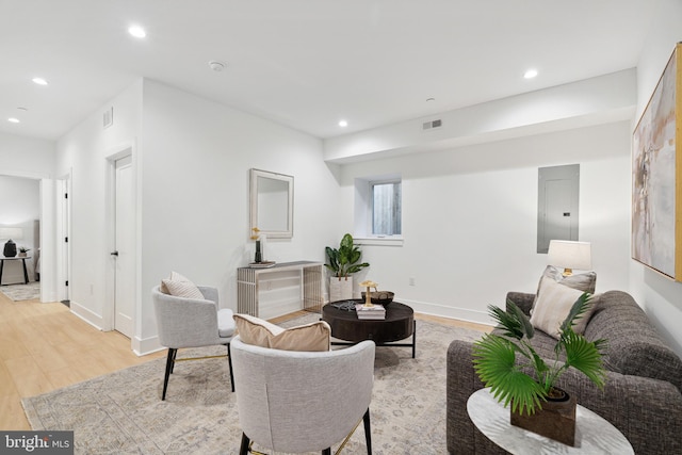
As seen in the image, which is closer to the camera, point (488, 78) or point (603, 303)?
point (603, 303)

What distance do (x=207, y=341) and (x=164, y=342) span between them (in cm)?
30

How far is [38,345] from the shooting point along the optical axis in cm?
331

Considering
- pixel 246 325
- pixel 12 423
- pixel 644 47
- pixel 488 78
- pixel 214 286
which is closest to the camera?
pixel 246 325

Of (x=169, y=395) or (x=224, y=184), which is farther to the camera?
(x=224, y=184)

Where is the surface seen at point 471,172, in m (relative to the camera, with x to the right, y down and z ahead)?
(1.77, -0.75, 4.30)

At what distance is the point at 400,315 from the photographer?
285 cm

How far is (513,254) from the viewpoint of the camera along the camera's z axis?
3.97 meters

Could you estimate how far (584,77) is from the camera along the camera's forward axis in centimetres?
308

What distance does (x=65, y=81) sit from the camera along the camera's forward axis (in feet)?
10.5

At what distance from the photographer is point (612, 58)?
2736 millimetres

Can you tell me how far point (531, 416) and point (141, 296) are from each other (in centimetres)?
328

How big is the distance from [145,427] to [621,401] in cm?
242

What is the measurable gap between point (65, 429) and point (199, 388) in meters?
0.76

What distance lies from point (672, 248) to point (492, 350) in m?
1.15

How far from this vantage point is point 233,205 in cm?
396

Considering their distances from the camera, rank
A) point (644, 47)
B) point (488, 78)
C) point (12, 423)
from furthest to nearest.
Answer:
point (488, 78) > point (644, 47) > point (12, 423)

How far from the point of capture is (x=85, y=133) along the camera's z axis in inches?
167

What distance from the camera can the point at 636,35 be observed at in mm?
2424

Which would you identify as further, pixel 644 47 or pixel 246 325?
pixel 644 47

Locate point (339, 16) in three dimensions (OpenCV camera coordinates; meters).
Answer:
(-0.01, -1.48, 2.24)

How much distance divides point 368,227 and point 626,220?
11.2 feet

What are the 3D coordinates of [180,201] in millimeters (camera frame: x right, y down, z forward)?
(-1714, -273, 3400)
